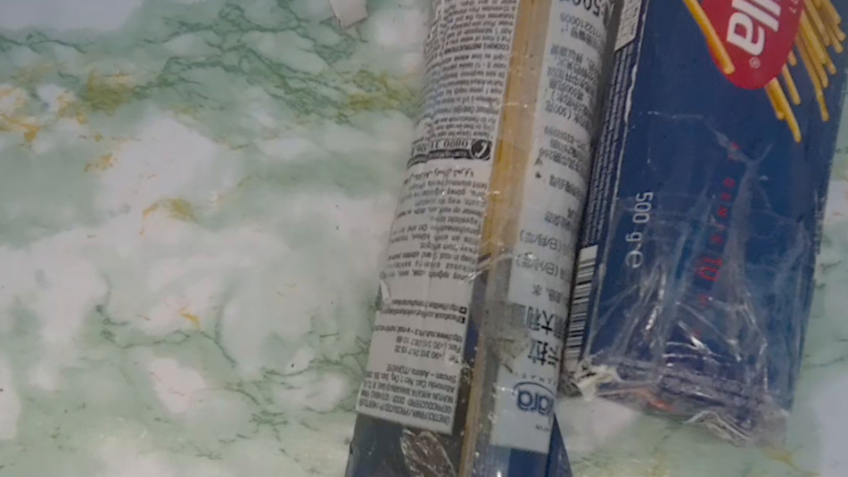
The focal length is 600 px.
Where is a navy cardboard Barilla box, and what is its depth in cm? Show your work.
Position in the image: (700, 239)
Edge pixels: (609, 91), (837, 127)
Apparent span = sqrt((837 - 609)^2 + (127 - 91)^2) = 231 px
True span: about 7.0 cm
Depth = focal length * true span / apparent span = 600 * 7.0 / 231 = 18.2 cm
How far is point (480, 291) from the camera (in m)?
0.187
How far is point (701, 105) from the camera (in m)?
0.185
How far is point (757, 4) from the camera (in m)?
0.189
